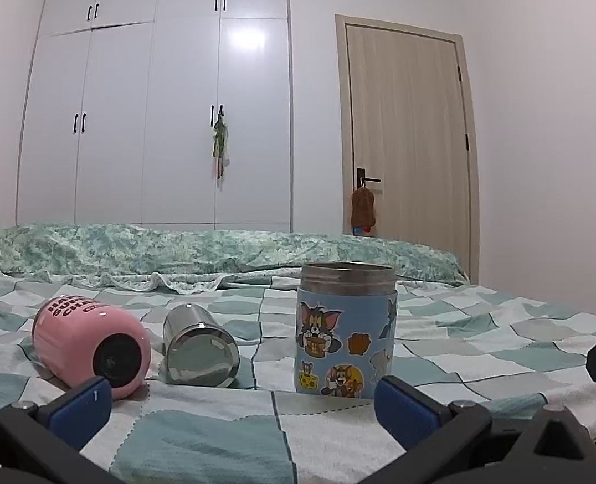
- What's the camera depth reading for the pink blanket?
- No pink blanket in view, so I can't say.
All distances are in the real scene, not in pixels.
- I want to know how far pixel (245, 138) is from pixel (192, 156).
- 1.0 feet or so.
- Depth ordering question: pixel (221, 253) in front of pixel (1, 308) relative to the camera?
- no
- From where the camera sits, does pixel (375, 178) lie nearer than the blue cartoon cup?
- no
